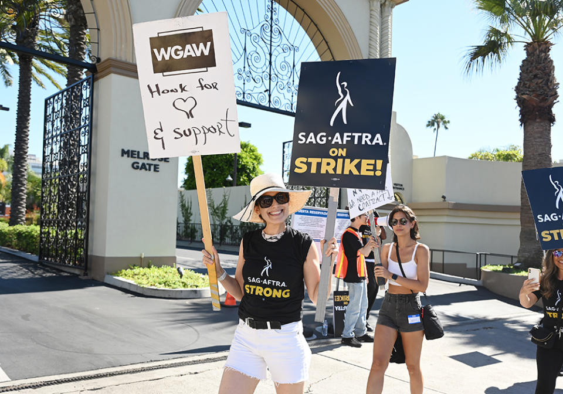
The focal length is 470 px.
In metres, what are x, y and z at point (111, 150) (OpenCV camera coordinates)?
(-3.93, -1.08, 10.96)

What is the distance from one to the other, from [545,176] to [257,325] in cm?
334

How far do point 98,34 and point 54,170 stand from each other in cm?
420

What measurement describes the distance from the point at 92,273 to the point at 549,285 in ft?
33.1

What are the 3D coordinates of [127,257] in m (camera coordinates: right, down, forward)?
(-3.64, 1.44, 11.23)

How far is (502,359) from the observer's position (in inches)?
255

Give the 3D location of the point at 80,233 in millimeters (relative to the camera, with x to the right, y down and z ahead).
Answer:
(-5044, 906, 11922)

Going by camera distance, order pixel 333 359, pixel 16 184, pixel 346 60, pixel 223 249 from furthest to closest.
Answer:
pixel 223 249 → pixel 16 184 → pixel 333 359 → pixel 346 60

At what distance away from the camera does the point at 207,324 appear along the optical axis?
24.2 ft

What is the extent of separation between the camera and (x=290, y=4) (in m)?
15.5

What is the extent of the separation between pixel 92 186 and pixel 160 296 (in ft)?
12.5

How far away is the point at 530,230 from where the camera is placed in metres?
12.9

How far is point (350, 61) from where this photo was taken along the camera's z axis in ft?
13.0

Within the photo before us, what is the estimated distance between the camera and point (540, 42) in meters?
13.6

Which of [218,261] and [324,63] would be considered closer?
[218,261]

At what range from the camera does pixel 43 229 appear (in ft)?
45.5

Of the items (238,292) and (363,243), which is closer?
(238,292)

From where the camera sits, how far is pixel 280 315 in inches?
113

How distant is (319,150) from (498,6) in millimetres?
12268

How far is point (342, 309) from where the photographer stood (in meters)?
6.59

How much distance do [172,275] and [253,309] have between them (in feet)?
26.6

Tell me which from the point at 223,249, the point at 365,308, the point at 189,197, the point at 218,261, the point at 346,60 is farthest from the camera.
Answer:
the point at 189,197

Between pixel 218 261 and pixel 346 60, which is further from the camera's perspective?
pixel 346 60
